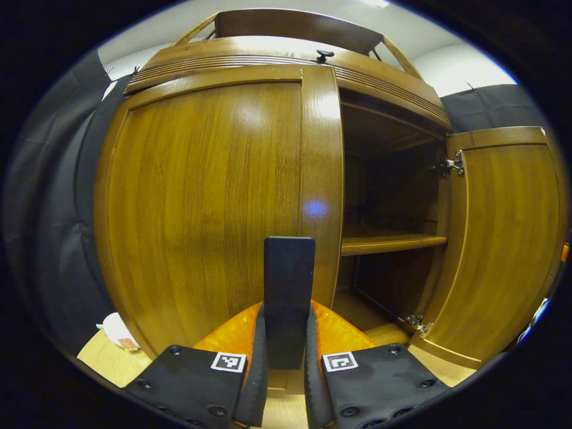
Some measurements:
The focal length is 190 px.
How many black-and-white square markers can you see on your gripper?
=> There are two square markers on my gripper.
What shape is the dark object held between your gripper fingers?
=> A flat, upright rectangle.
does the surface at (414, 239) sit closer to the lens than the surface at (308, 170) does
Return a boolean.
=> False
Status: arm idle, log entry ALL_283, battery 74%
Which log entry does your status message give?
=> The log entry is ALL_283.
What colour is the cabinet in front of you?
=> The cabinet is brown.
